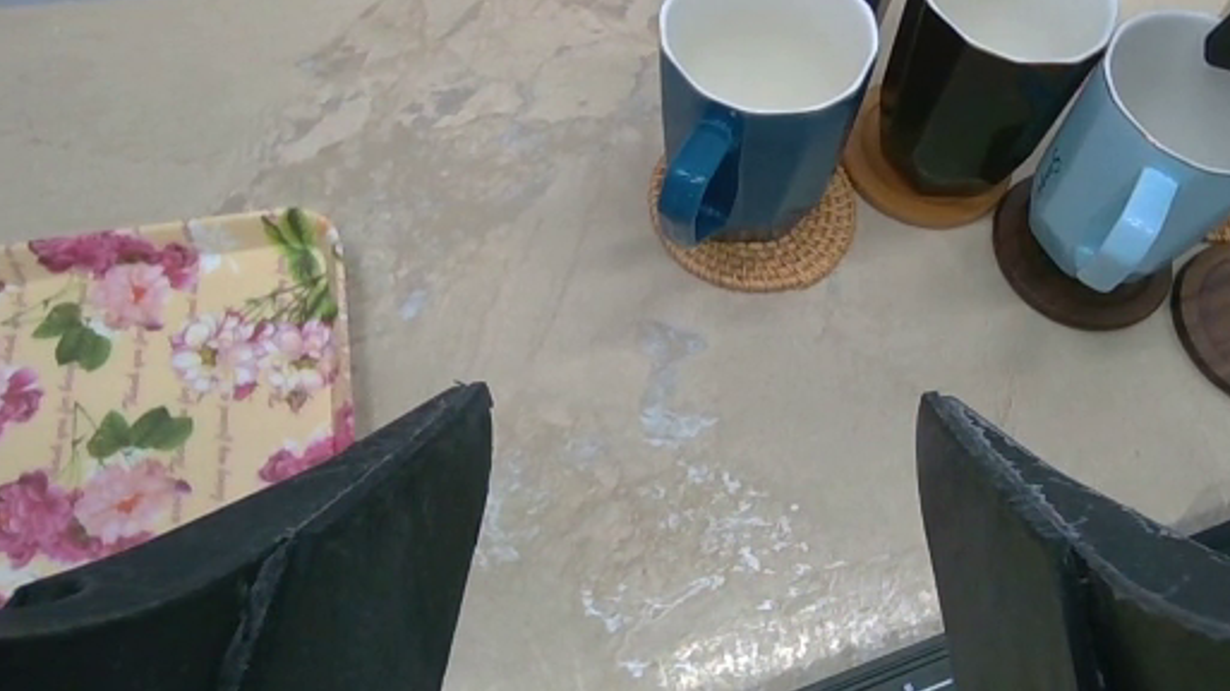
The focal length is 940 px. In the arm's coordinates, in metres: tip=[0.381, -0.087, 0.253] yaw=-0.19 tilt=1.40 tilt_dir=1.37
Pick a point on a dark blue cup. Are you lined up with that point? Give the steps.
Dark blue cup: at (768, 37)
Going straight down, the gripper lands at: (673, 664)
Error right in the picture ≈ 0.026 m
Error up in the picture ≈ 0.210 m
Picture right, in the arm's axes = (cos(yaw), sin(yaw)) = (cos(-0.19), sin(-0.19)) = (0.982, -0.189)
Picture up, in the arm's axes = (-sin(yaw), cos(yaw)) = (0.189, 0.982)
Move = error right · picture right + error up · picture up = 0.026 · (0.982, -0.189) + 0.210 · (0.189, 0.982) = (0.065, 0.201) m
Goal = tip + move = (0.381, -0.087) + (0.065, 0.201) = (0.446, 0.114) m
Distance to move = √(0.065² + 0.201²) = 0.211 m
Lined up (within 0.02 m)? 0.211 ≥ 0.02, so no
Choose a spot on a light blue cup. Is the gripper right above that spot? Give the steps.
Light blue cup: at (1152, 152)
Going straight down, the gripper lands at: (673, 664)
Error right in the picture ≈ 0.170 m
Error up in the picture ≈ 0.161 m
Picture right, in the arm's axes = (cos(yaw), sin(yaw)) = (cos(-0.19), sin(-0.19)) = (0.982, -0.189)
Picture up, in the arm's axes = (-sin(yaw), cos(yaw)) = (0.189, 0.982)
Move = error right · picture right + error up · picture up = 0.170 · (0.982, -0.189) + 0.161 · (0.189, 0.982) = (0.197, 0.126) m
Goal = tip + move = (0.381, -0.087) + (0.197, 0.126) = (0.578, 0.039) m
Distance to move = √(0.197² + 0.126²) = 0.234 m
Lined up (within 0.02 m)? 0.234 ≥ 0.02, so no
